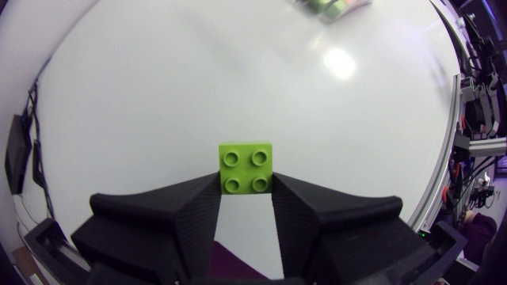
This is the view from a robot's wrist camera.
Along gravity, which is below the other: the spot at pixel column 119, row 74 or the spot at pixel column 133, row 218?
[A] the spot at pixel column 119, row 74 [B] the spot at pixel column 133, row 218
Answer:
A
